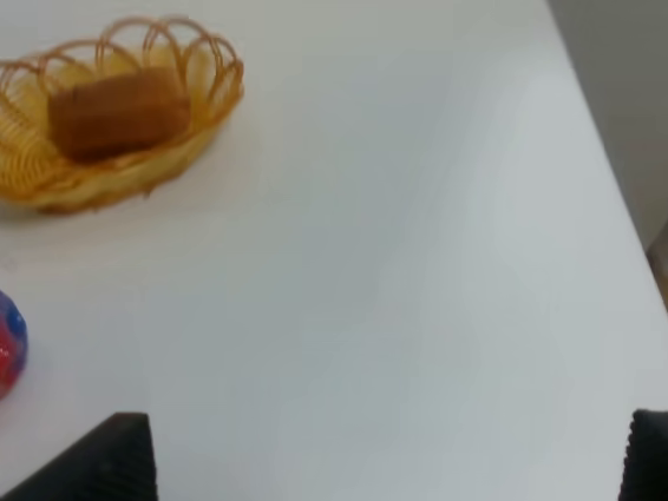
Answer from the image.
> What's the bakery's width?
1.6 inches
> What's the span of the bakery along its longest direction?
3.1 inches
